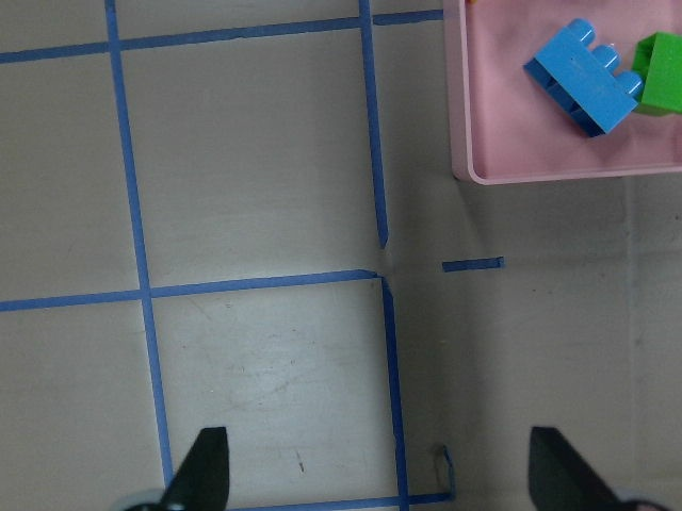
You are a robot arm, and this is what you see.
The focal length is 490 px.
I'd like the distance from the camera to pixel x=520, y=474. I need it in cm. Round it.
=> around 51 centimetres
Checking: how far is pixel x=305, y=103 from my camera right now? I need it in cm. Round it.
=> around 47 centimetres
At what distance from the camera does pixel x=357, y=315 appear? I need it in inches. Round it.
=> around 19 inches
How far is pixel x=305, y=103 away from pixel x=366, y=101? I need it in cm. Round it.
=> around 6 centimetres
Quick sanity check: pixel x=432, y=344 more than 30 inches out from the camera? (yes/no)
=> no
